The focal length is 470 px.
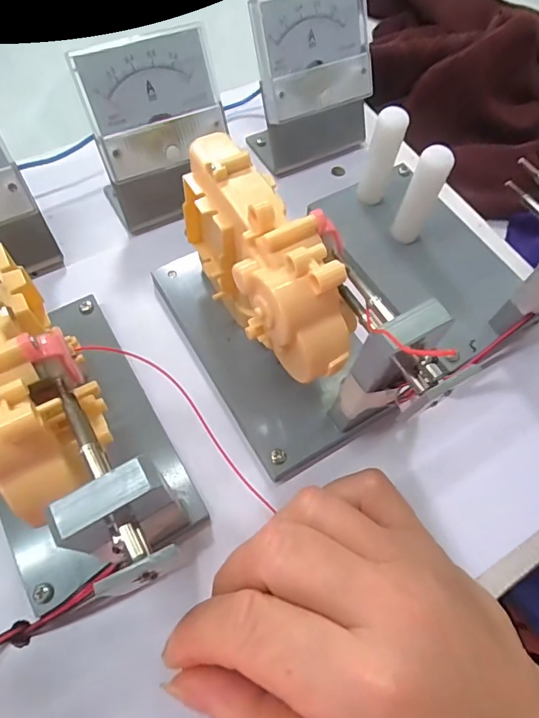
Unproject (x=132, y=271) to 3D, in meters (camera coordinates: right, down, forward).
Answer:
(-0.073, -0.046, 0.248)

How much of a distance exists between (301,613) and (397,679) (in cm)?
3.0

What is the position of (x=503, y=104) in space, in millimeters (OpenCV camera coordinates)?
(191, -208, 381)

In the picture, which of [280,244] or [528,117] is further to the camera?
[528,117]

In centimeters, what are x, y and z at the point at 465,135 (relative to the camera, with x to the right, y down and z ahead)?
(15.7, -17.9, 37.5)

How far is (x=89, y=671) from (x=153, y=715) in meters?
0.028

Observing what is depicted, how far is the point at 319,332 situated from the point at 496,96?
13.63 inches

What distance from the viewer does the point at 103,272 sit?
0.245 meters

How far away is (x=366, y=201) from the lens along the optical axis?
264 mm

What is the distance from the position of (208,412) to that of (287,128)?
0.174 m

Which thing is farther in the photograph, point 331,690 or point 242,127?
point 242,127

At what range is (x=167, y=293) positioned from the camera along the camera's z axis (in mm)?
232

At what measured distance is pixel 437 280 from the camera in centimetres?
24.1

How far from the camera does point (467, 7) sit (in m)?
0.413

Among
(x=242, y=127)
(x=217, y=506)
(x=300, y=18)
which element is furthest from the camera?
(x=242, y=127)

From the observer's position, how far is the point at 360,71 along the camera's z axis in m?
0.260

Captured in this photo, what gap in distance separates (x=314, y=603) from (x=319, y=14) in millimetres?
273

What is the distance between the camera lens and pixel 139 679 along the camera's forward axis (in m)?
0.168

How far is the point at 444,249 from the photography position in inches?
9.94

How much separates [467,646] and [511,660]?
0.084ft

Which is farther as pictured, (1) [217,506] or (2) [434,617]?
(1) [217,506]

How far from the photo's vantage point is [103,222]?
0.256 m

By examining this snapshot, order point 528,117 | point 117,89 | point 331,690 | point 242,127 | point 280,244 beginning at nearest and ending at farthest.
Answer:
1. point 331,690
2. point 280,244
3. point 117,89
4. point 242,127
5. point 528,117
